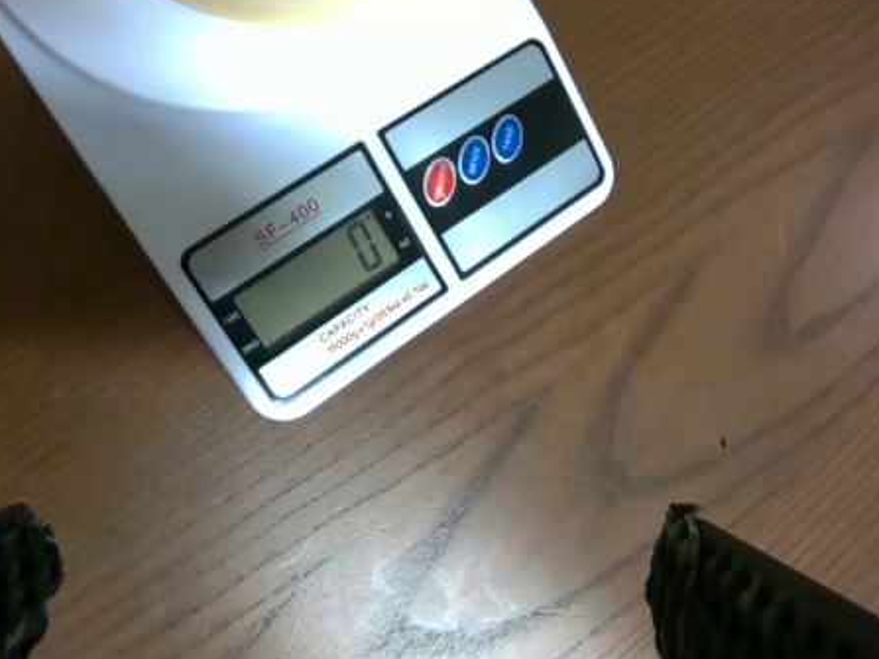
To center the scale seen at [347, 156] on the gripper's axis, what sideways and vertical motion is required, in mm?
It's 3 mm left and 32 mm up in the gripper's frame.
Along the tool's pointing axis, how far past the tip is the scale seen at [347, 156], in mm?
131 mm forward.
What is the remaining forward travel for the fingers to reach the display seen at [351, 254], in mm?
Close to 120 mm.
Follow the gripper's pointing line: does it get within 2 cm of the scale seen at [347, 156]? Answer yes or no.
No
